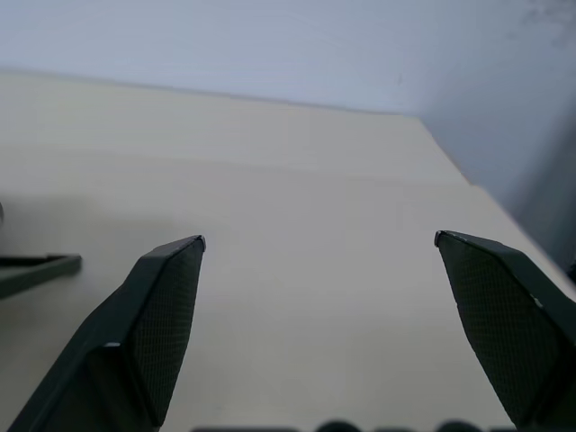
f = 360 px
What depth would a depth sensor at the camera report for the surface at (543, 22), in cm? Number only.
56.9
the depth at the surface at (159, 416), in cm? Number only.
7.0
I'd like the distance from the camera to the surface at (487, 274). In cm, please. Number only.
7.9
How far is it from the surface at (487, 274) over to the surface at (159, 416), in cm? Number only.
7.6
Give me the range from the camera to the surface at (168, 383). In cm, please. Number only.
7.5
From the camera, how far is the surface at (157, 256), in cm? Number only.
7.8
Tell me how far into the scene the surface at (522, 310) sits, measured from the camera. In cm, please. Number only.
6.8
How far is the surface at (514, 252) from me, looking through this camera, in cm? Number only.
7.7
